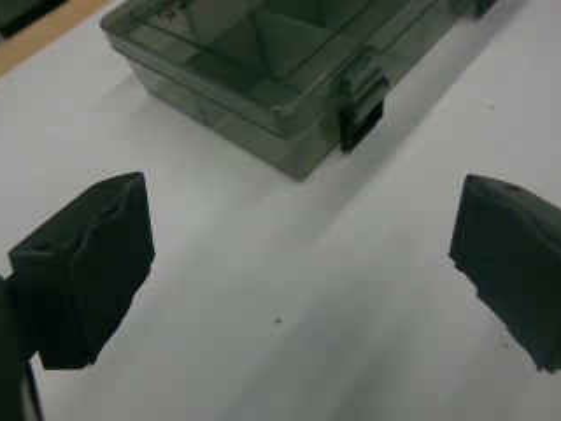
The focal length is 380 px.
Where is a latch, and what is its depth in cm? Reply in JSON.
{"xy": [363, 79], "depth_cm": 15.2}
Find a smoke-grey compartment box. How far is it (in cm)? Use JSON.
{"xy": [277, 69], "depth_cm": 16.0}
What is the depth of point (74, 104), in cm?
24.5
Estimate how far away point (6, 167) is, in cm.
22.2
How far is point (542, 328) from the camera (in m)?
0.07
